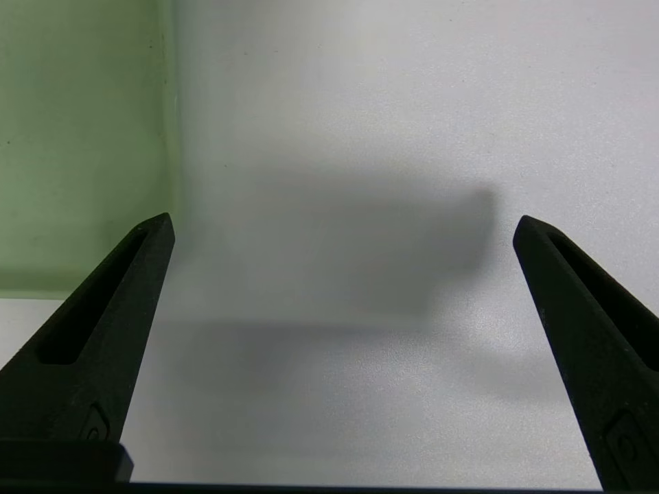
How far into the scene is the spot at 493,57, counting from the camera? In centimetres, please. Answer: 13.7 centimetres
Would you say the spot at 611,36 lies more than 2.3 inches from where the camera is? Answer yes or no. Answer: yes
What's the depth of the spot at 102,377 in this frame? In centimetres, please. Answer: 7.2 centimetres
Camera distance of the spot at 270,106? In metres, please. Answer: 0.140 metres
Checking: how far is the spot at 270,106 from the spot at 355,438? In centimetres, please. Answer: 11.8 centimetres
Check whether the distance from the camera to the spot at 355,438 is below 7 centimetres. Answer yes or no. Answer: no
